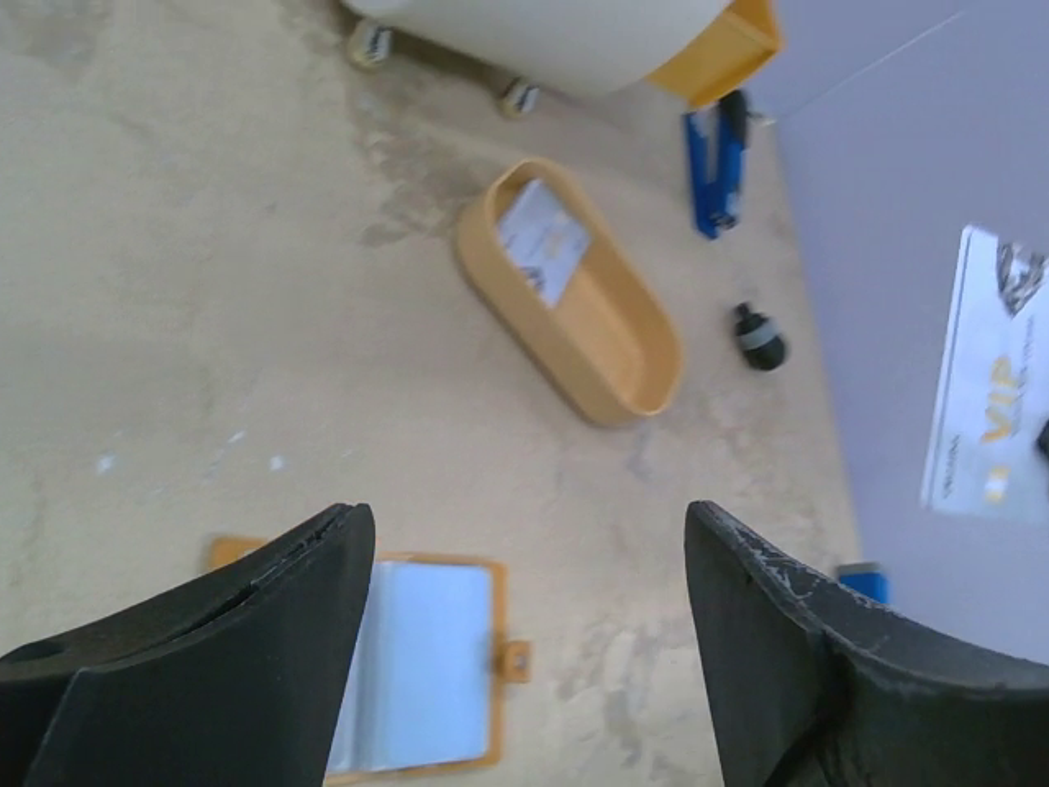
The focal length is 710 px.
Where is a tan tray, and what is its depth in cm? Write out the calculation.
Position in the image: (607, 328)
Opposite edges: (490, 188), (656, 412)
Span in the image = √((656 - 490)² + (412 - 188)²) = 279 px
Real span ≈ 19.2 cm
Depth = focal length · real span / span in the image = 710 · 19.2 / 279 = 48.9 cm
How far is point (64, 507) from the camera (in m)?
0.271
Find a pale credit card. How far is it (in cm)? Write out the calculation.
Position in the image: (1013, 312)
Opposite edges: (988, 516), (1023, 246)
Span in the image = √((1023 - 988)² + (516 - 246)²) = 272 px
Real span ≈ 8.5 cm
Depth = focal length · real span / span in the image = 710 · 8.5 / 272 = 22.2 cm
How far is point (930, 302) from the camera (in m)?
0.744
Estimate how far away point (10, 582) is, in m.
0.254
